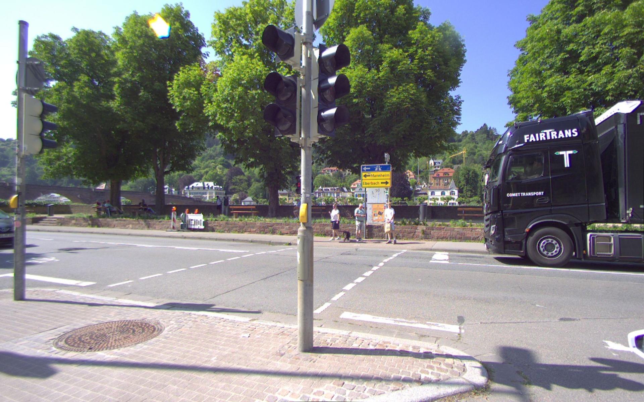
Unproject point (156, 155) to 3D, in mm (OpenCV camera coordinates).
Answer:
(-15001, -4095, 29440)

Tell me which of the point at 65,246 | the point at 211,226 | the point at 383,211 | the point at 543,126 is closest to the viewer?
the point at 543,126

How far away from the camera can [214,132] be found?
20329mm

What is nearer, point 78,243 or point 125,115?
point 78,243

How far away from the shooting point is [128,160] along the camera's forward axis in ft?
102

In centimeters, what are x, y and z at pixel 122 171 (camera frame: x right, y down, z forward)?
(-1876, -285, 3074)

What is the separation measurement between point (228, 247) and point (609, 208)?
444 inches

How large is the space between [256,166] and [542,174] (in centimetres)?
1749

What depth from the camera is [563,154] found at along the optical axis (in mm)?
8604

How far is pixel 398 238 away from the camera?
15.5m

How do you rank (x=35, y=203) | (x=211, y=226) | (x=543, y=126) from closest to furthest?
(x=543, y=126), (x=211, y=226), (x=35, y=203)

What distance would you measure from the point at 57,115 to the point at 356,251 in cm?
2463

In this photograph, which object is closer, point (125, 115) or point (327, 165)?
point (327, 165)

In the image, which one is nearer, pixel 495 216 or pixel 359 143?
pixel 495 216

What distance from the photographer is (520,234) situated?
8940 millimetres

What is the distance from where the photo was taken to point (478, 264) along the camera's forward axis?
26.9ft

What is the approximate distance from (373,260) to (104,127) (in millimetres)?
28781

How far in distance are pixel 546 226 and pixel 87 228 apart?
22.9m

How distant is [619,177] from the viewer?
8321 millimetres

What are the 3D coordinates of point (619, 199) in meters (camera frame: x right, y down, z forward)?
(7.37, -0.09, 8.25)

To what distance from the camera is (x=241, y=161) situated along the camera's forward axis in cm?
2595

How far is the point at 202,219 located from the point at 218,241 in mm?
6820

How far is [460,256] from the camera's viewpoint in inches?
392
